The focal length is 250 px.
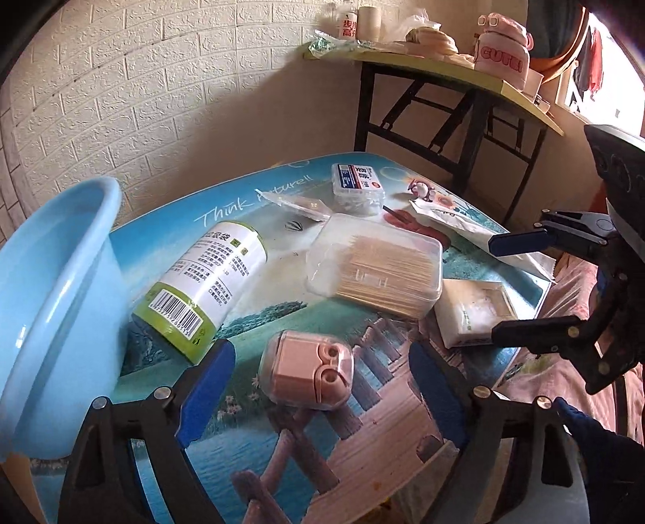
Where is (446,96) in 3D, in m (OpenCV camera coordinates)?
(0.375, -0.535, 0.537)

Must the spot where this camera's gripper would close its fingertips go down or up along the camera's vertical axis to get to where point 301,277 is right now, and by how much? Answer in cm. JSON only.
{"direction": "up", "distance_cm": 3.1}

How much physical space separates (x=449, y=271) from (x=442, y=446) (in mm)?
142

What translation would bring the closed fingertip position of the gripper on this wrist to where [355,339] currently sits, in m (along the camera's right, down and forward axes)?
(0.021, 0.006, 0.020)

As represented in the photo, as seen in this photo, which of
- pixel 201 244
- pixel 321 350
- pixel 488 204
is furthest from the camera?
pixel 488 204

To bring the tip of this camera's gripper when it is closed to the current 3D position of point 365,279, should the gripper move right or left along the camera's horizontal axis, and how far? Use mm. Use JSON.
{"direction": "right", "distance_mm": 31}

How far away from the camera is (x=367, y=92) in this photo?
0.597 metres

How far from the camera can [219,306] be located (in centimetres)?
13.1

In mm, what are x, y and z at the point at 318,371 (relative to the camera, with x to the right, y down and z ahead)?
(-2, 46, 109)

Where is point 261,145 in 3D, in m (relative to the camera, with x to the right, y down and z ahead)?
(-0.188, -0.395, 0.677)

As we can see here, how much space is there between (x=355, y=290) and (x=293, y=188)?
17.1cm

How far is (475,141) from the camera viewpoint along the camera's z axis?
40.4 cm

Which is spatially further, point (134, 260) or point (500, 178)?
point (500, 178)

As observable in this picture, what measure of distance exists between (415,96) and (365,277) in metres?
0.697

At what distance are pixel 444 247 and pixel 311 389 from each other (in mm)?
182

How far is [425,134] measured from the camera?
770mm

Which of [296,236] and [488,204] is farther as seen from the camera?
[488,204]

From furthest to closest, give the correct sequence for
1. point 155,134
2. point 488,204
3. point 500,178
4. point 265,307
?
point 488,204, point 500,178, point 155,134, point 265,307

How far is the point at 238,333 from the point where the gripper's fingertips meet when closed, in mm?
58

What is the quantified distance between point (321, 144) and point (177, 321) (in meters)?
0.832

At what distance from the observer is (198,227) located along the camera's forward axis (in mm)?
231

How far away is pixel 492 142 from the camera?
3.478 feet

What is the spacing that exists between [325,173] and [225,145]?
1.557ft

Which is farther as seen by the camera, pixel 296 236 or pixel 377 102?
pixel 377 102

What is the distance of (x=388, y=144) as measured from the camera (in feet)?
3.086

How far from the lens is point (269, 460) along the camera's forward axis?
0.323ft

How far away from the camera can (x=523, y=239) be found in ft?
0.513
